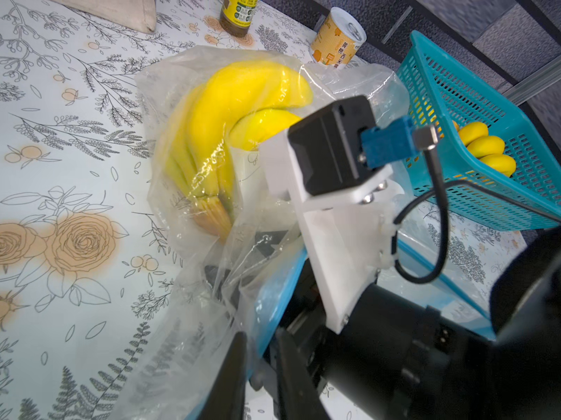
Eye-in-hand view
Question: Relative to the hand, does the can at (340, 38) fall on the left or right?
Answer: Right

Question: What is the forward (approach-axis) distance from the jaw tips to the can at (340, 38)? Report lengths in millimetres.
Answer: 390 millimetres

